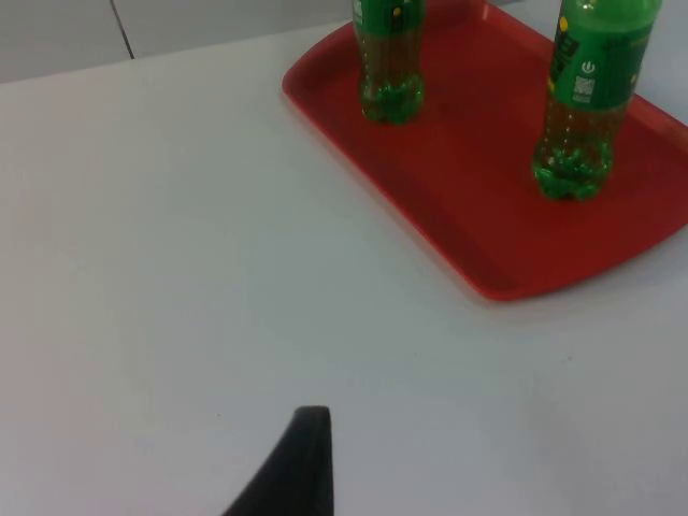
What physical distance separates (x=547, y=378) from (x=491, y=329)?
2.02 inches

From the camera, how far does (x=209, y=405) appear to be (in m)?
0.45

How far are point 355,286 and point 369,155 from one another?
146mm

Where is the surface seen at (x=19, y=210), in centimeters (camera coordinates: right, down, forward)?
(-28.4, -5.1, 57.6)

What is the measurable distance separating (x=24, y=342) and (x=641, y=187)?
49.6 centimetres

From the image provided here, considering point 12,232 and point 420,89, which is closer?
point 12,232

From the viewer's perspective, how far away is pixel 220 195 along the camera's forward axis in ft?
1.88

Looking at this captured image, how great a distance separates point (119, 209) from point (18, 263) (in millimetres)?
90

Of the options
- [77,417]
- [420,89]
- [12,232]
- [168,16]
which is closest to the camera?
[77,417]

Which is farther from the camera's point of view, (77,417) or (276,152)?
(276,152)

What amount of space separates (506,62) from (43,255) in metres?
0.47

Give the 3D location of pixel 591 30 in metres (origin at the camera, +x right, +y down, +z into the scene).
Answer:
(0.155, -0.153, 0.425)

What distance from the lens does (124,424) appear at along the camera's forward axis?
1.445 ft

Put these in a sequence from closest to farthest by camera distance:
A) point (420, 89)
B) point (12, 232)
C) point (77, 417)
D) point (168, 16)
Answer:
1. point (77, 417)
2. point (12, 232)
3. point (420, 89)
4. point (168, 16)

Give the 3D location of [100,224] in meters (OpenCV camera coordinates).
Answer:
(-0.209, -0.038, 0.559)

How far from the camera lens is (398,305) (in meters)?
0.49

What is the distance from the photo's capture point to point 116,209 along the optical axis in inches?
22.43

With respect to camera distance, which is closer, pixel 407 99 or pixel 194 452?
pixel 194 452

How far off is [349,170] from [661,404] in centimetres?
30.8

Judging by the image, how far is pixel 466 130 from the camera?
1.981 feet

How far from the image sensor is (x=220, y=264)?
0.52 meters

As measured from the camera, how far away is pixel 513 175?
56.3cm

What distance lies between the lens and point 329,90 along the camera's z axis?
65.6 cm
